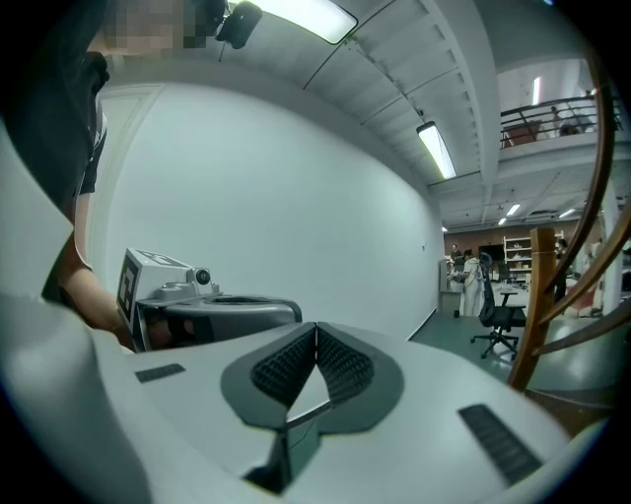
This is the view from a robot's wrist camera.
The distance between the lens and the spot at pixel (434, 277) is 214.2 cm.
The camera depth at the spot at pixel (218, 179) is 55.6 cm.
In this photo, of the spot at pixel (244, 253) and the spot at pixel (370, 182), the more distant one is the spot at pixel (370, 182).
Of the spot at pixel (424, 325) and the spot at pixel (267, 147), the one nearer the lens is the spot at pixel (267, 147).
